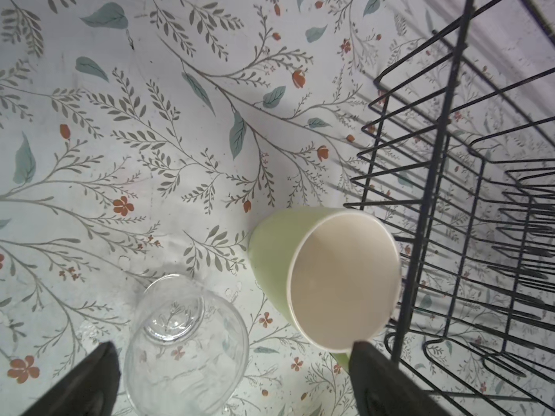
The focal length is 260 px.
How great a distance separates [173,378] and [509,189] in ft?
1.675

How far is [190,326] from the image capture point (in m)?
0.217

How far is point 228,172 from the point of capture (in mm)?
228

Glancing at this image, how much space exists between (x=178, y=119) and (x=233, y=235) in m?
0.103

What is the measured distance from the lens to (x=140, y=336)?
196 mm

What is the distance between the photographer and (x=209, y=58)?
215mm

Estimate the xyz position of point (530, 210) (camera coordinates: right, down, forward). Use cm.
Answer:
(38.6, 0.4, 46.6)

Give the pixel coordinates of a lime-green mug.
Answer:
(330, 274)

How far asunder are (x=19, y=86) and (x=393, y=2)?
36.6 centimetres

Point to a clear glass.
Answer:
(185, 340)

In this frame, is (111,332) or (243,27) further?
(243,27)

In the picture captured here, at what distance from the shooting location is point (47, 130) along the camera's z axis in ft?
0.530

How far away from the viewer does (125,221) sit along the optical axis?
189 mm

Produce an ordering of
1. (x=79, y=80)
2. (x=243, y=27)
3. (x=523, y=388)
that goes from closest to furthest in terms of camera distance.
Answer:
(x=79, y=80), (x=243, y=27), (x=523, y=388)

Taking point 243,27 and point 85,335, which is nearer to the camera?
point 85,335

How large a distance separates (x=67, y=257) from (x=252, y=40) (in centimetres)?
22.4

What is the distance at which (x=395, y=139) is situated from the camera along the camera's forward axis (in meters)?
0.303

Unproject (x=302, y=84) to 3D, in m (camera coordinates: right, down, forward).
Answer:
(0.022, -0.113, 0.261)

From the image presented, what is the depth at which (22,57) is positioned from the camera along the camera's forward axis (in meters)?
0.153
